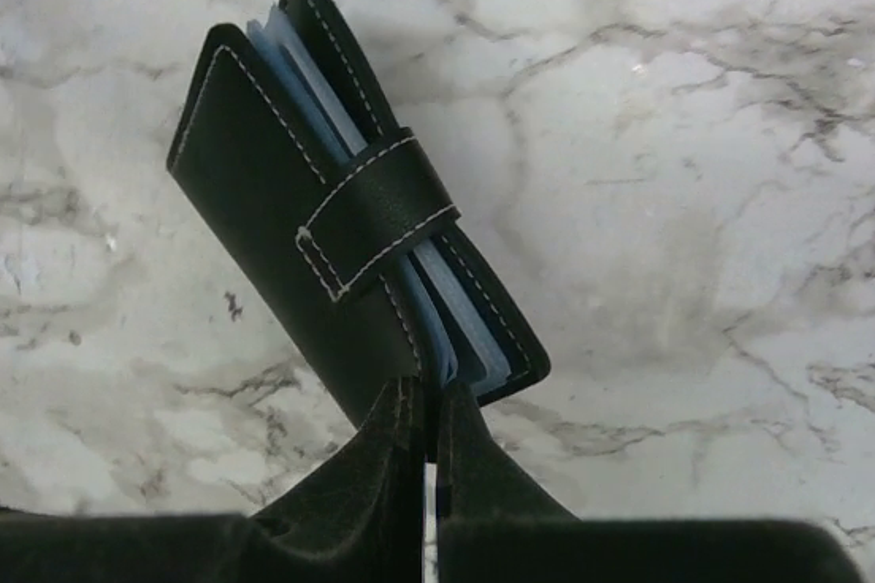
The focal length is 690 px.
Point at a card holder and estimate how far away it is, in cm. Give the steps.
Position in the image: (305, 175)
Edge pixels: (215, 27), (434, 387)
Size in pixels = sqrt((434 - 215)^2 + (387 - 27)^2) = 421 px
True size ≈ 8.8 cm
Distance = focal length * true size / size in pixels = 690 * 8.8 / 421 = 14.4 cm
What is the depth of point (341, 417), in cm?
22.7
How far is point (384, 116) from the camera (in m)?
0.140
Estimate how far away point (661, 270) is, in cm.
21.0
